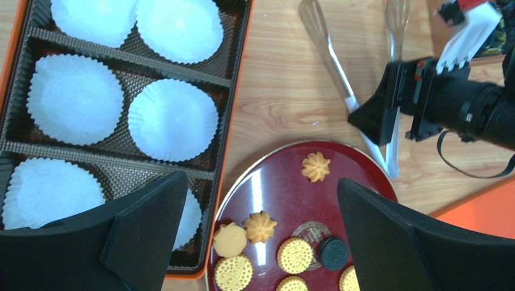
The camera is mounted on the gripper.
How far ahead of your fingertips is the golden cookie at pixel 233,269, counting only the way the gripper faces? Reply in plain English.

The remaining forward travel before the fingers are even with the golden cookie at pixel 233,269 is 10 mm.

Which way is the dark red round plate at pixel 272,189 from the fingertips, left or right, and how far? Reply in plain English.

The off-center distance of the dark red round plate from the gripper centerline is 13 mm right.

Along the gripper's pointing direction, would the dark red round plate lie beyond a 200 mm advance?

No

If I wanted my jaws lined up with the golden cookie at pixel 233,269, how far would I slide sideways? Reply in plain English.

The left/right displacement of the golden cookie at pixel 233,269 relative to the tool tip is 35 mm left.

